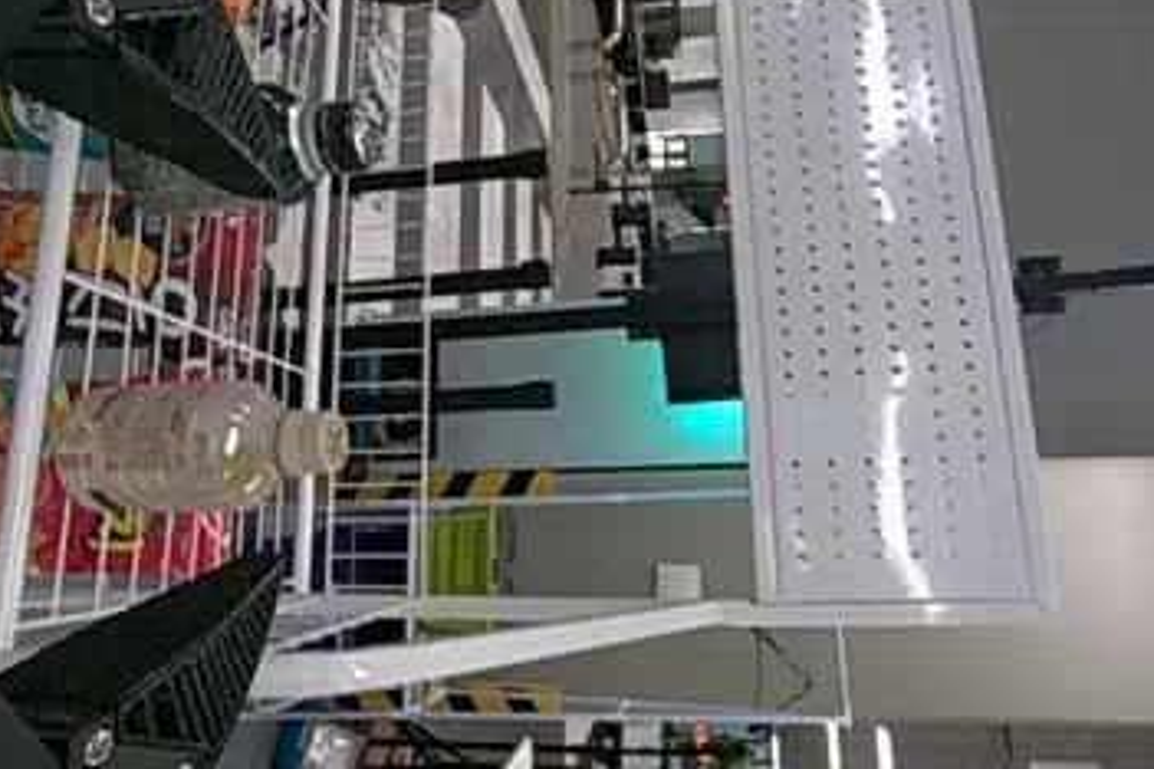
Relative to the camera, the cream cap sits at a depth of 0.329 m.
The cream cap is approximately 0.034 m in width.
